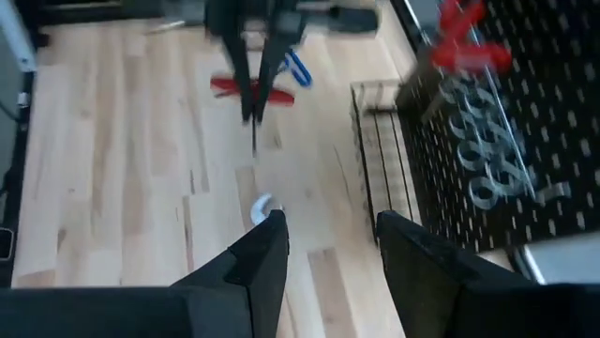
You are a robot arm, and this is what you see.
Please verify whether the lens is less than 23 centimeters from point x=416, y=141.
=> No.
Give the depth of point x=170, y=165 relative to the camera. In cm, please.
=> 49.4
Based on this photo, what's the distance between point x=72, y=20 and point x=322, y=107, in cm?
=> 51.8
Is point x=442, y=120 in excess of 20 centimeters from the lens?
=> Yes.
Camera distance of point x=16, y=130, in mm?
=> 492
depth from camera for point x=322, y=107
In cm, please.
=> 56.6
